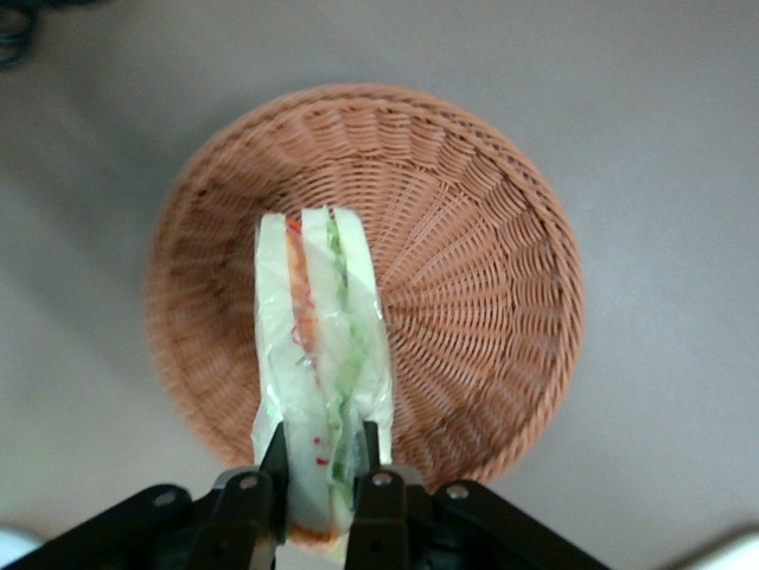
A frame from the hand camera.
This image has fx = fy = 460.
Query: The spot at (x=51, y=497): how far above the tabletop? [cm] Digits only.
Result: 0.0
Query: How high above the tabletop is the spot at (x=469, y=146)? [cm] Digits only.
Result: 4.6
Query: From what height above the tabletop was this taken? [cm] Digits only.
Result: 34.7
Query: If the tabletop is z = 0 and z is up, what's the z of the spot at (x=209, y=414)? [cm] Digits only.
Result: 5.0
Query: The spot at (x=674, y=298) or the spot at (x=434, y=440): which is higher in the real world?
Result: spot at (x=434, y=440)
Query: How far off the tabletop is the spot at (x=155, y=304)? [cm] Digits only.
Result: 5.7
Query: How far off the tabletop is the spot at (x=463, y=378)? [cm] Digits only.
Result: 1.8
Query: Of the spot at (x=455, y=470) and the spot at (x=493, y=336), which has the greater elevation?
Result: spot at (x=455, y=470)
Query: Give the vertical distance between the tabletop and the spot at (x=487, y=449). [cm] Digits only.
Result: 5.0
